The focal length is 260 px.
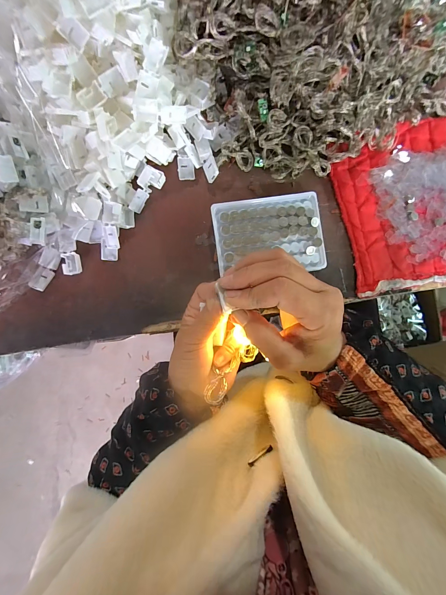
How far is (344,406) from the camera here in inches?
9.89

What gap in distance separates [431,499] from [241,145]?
378 millimetres

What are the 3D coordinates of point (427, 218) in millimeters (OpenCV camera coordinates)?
(267, -103, 341)

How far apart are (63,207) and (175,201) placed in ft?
0.430

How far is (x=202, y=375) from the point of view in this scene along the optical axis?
0.240 meters

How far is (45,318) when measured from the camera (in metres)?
0.328

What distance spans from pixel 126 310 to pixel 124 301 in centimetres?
1.2

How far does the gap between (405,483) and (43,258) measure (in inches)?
16.56

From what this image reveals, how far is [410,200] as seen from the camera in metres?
0.334

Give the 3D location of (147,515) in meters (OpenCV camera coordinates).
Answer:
(-0.053, 0.152, 0.183)

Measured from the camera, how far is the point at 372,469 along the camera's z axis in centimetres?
20.1

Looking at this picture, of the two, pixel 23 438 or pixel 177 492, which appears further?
pixel 23 438

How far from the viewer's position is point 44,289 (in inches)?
12.76

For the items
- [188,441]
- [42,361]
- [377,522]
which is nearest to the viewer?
[377,522]

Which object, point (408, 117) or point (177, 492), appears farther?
point (408, 117)

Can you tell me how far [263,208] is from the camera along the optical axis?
1.023 ft

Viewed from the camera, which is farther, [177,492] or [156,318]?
[156,318]

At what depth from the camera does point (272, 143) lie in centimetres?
31.6

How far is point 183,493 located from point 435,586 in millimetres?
152

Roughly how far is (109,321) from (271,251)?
0.764 feet

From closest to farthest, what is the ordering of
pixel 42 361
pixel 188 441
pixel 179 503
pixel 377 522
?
1. pixel 377 522
2. pixel 179 503
3. pixel 188 441
4. pixel 42 361

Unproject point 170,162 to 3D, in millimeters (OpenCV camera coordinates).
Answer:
(-67, -170, 330)

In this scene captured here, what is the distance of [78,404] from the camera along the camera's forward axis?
1072 millimetres
